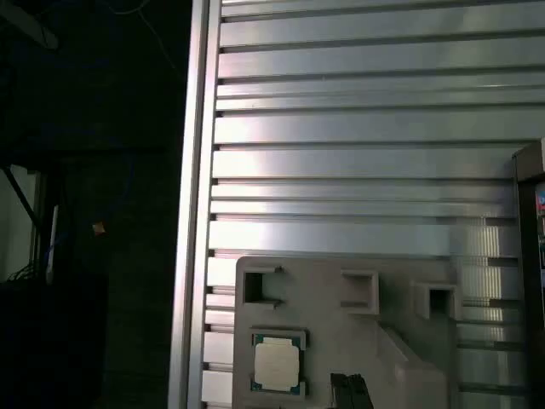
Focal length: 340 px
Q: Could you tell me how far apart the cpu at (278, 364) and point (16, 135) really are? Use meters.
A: 1.584
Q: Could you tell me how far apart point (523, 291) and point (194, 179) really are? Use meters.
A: 0.368
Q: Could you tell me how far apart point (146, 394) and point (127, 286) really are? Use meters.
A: 0.417
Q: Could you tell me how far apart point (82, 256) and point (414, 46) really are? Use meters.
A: 1.363
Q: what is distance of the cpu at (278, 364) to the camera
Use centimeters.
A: 34.6
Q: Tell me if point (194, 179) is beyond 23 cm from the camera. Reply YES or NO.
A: YES
